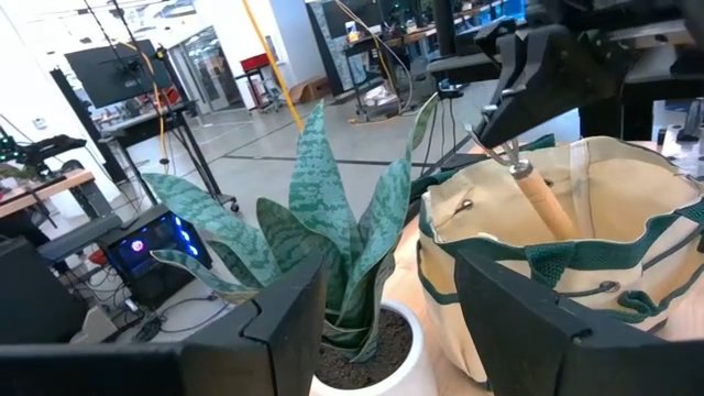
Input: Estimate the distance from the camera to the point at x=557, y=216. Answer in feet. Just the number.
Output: 0.9
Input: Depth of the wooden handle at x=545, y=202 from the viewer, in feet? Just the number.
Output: 0.9
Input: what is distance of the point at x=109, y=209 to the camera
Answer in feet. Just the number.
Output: 7.4
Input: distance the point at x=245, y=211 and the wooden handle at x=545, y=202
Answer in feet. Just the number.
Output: 9.9
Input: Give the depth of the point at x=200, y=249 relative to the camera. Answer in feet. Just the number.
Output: 7.7
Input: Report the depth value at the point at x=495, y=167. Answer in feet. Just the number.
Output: 1.1
